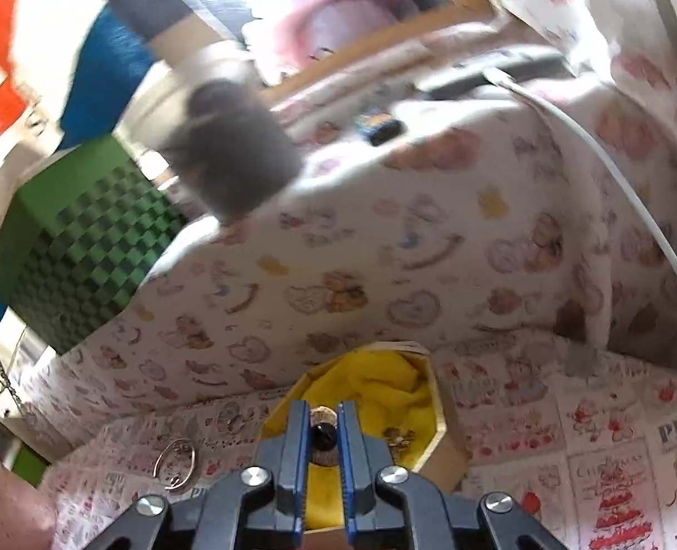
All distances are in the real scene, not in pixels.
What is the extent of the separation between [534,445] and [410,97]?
0.800 feet

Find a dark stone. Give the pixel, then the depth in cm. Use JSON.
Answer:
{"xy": [324, 432], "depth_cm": 11.3}

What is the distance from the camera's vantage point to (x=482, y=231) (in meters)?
0.174

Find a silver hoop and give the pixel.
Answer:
[175, 464]

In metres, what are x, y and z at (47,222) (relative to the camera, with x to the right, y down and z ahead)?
(-0.207, -0.047, 0.177)

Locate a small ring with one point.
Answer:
(236,421)

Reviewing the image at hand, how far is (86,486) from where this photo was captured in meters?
0.308

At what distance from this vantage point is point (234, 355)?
0.269 meters

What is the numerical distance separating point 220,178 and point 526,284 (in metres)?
0.202

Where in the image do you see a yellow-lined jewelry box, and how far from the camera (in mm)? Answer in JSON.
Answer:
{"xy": [376, 386], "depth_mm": 193}

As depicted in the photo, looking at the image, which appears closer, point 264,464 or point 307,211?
point 264,464

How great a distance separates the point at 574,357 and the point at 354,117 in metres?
0.232

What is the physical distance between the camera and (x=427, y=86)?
181mm

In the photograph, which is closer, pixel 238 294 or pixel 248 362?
pixel 238 294

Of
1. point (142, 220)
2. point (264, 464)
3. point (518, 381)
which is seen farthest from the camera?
point (142, 220)

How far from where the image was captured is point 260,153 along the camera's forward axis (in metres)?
0.199

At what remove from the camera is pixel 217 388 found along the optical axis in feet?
1.012

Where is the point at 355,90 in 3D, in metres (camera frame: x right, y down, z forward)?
(0.015, -0.146, 0.241)

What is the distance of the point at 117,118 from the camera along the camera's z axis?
0.777 ft

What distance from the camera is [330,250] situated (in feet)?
0.635

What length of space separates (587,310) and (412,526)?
0.193m
